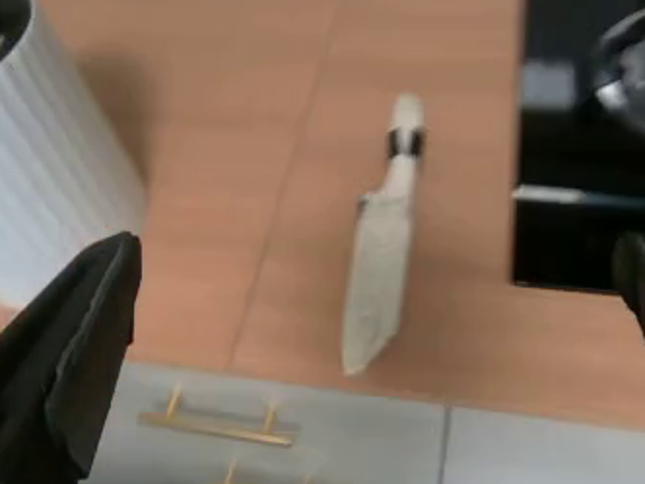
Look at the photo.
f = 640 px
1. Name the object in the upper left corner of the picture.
A white ribbed container
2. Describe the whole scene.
A wooden countertop is seen from above, with a pale knife-shaped object lying on it, a white ribbed container to the left and a black surface to the right. Below the counter edge are light grey cabinet fronts with gold handles. Dark gripper fingers show at the edges of the slightly blurry picture.
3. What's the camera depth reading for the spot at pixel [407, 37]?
approximately 56.8 cm
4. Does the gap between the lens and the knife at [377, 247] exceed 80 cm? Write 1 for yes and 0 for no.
0
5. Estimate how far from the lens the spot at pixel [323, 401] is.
approximately 44.0 cm
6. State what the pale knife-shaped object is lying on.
The wooden countertop
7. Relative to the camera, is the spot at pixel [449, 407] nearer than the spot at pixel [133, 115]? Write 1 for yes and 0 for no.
1
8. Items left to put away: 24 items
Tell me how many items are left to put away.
24 items
